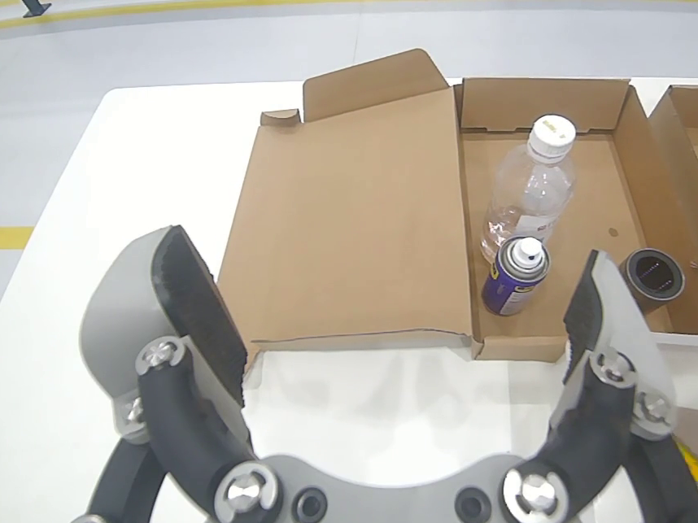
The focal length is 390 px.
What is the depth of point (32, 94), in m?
1.857
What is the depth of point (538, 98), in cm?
47.7
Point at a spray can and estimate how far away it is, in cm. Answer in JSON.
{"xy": [516, 277], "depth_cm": 31.7}
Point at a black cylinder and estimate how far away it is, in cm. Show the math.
Position in the image: (656, 276)
Opposite edges: (642, 249), (666, 303)
Span in the image = √((666 − 642)² + (303 − 249)²) = 59 px
Real span ≈ 5.1 cm
Distance from the camera = focal length × real span ÷ span in the image = 390 × 5.1 ÷ 59 = 33.7 cm
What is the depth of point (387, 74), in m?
0.470
